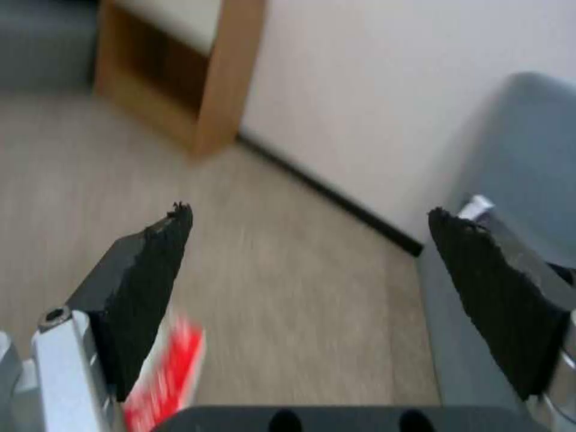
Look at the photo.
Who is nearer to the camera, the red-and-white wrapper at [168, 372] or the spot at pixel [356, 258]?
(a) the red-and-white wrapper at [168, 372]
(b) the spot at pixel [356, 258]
a
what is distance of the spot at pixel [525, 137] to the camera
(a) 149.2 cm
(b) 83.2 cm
b
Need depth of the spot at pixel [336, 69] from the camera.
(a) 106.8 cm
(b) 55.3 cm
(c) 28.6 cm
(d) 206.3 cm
a
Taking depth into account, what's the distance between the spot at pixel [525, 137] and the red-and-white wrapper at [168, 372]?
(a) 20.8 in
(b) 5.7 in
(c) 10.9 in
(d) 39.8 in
d
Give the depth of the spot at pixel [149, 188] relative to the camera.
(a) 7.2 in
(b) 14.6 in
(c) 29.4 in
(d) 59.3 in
c
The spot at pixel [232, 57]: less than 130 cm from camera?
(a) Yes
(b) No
a
